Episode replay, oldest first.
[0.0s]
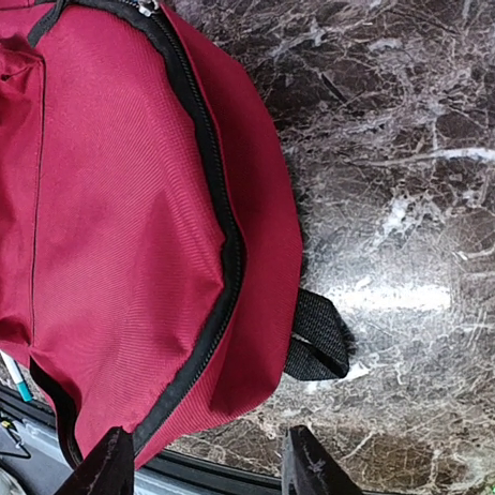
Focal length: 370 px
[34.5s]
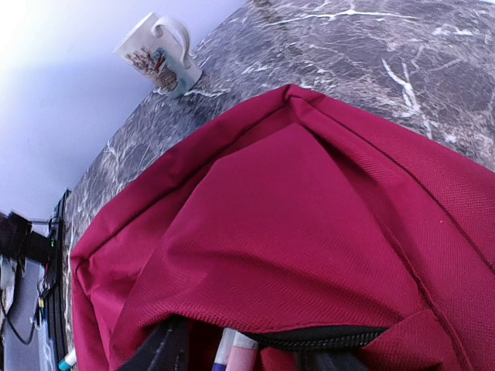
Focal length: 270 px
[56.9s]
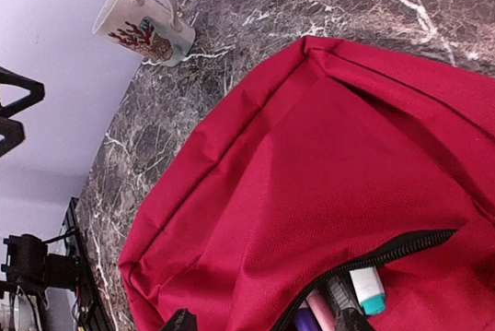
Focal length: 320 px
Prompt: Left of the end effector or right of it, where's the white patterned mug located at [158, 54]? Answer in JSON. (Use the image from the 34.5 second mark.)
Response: {"answer": "left"}

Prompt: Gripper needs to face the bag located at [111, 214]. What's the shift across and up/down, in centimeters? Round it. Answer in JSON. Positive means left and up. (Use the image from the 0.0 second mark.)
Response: {"left_cm": 5, "up_cm": 3}

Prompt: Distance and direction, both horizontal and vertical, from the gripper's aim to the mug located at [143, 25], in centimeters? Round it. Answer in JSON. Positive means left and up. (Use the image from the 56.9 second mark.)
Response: {"left_cm": 17, "up_cm": 9}

